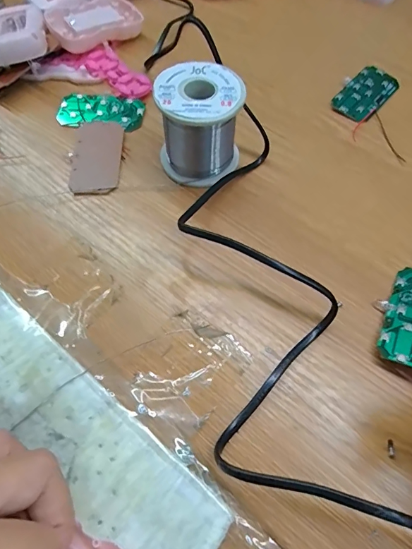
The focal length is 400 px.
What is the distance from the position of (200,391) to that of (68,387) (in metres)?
0.07

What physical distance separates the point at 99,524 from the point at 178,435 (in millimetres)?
56

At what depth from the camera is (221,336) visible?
0.819ft

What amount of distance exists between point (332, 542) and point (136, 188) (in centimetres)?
25.6

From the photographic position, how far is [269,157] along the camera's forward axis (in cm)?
32.0

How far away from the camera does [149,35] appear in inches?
15.80

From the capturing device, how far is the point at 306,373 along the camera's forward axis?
0.24 meters

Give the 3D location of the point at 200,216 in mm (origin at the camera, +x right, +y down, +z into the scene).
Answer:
(-4, -42, 287)

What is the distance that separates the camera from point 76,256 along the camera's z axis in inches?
10.95

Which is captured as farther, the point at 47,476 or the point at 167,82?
the point at 167,82

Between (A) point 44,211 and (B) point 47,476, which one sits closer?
(B) point 47,476

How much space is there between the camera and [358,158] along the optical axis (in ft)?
1.06

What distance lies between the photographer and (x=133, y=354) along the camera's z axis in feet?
0.78

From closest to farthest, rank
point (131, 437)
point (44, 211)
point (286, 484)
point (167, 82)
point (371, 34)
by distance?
point (286, 484) < point (131, 437) < point (167, 82) < point (44, 211) < point (371, 34)

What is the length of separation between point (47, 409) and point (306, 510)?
5.84 inches

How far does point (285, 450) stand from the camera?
0.715 feet

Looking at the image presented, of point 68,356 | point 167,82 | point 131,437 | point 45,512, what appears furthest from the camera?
point 167,82

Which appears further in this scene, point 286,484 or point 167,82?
point 167,82

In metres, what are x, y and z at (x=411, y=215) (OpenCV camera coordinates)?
(0.153, -0.044, 0.296)

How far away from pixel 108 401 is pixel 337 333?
0.475 feet

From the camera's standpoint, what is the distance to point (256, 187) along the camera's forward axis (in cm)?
30.8

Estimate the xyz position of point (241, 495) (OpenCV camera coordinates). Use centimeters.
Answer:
(1.8, 11.4, 20.6)

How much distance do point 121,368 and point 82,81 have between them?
282mm
